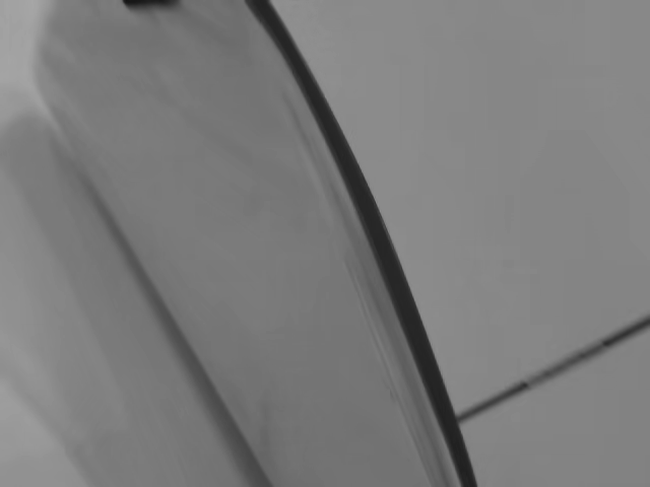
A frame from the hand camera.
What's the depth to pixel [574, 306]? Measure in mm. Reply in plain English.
Estimated at 303 millimetres.
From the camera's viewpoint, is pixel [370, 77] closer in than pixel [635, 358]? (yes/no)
no
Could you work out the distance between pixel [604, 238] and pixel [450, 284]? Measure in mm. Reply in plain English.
81 millimetres or so.
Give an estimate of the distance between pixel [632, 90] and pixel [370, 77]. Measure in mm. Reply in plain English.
It's about 137 millimetres.
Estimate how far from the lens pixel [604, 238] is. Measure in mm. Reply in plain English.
That's 297 millimetres.
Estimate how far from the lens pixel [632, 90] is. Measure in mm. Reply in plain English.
It's about 296 millimetres away.
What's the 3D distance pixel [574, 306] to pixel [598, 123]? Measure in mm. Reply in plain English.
The distance is about 91 millimetres.
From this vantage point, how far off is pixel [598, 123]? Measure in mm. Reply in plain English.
Close to 303 millimetres.
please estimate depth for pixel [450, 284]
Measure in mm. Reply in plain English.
It's roughly 339 millimetres from the lens.
